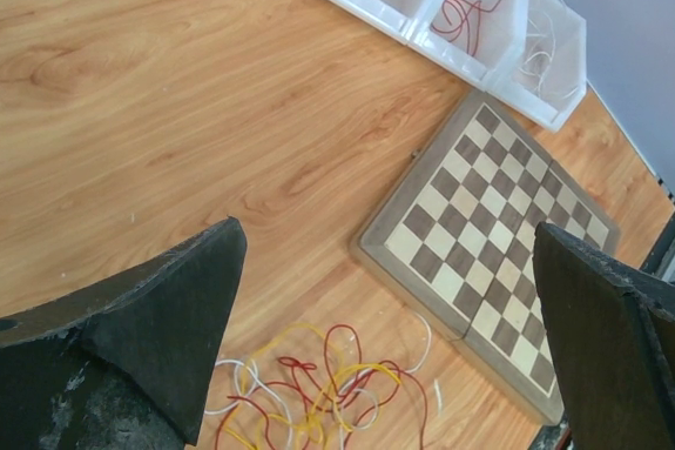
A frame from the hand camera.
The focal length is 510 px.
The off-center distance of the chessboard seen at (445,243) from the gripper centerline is six centimetres to the right.
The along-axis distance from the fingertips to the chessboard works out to twenty centimetres.
